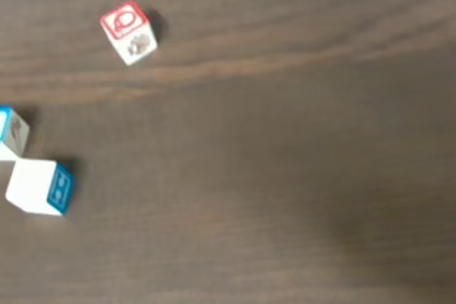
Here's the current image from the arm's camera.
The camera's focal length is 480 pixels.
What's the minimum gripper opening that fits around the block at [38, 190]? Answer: Approximately 4.3cm
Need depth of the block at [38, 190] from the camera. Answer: Approximately 31.9cm
